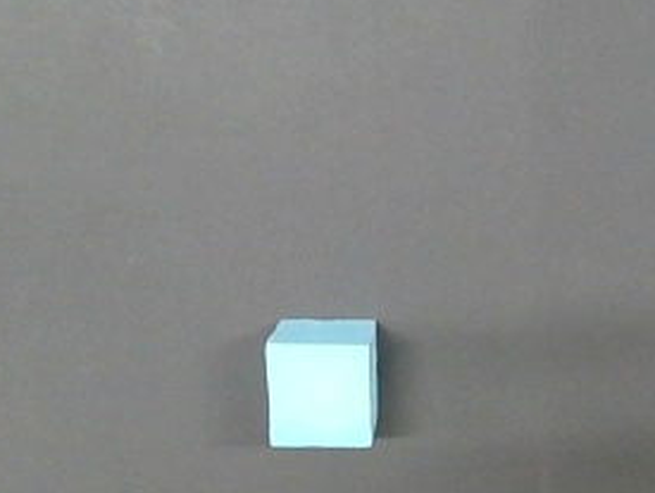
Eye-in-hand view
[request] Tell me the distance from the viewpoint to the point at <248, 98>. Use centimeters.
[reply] 56.1
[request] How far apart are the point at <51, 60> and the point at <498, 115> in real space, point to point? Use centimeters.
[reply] 26.0
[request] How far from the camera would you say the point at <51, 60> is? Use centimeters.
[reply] 57.0
